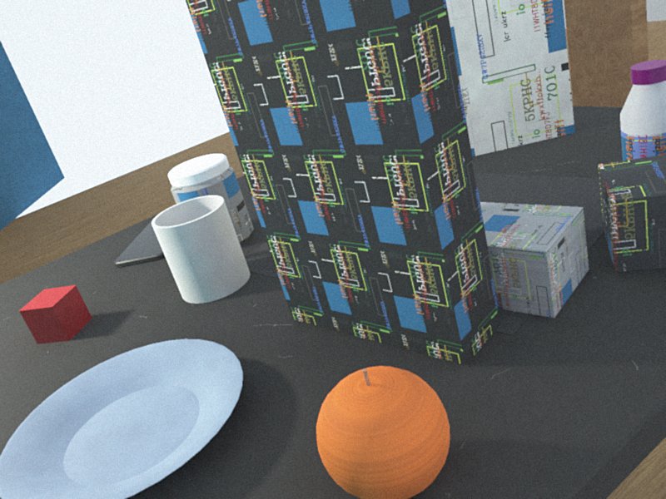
Q: need distance the plate at 122,423 to pixel 458,442
(in inches) Digits only.
A: 10.5
Q: At what distance from the camera does the block at 56,314 appear? (in inches) Digits only.
A: 25.1
Q: i need the depth for the mug at 201,249
(in inches) Digits only.
A: 24.5
Q: Estimate the distance between the camera and the plate at 122,423. (in inches) Digits only.
A: 19.1
Q: From where the camera is, is pixel 390,74 the more distant one compared to pixel 19,482? Reply YES or NO.
A: NO
